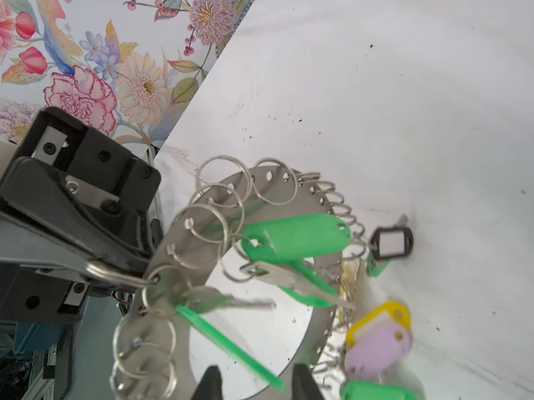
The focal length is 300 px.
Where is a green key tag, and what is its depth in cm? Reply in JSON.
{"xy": [311, 243], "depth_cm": 13.4}
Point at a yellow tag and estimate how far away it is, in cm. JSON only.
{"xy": [398, 311], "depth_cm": 20.6}
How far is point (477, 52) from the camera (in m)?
0.232
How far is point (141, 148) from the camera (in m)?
0.695
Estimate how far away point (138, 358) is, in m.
0.107
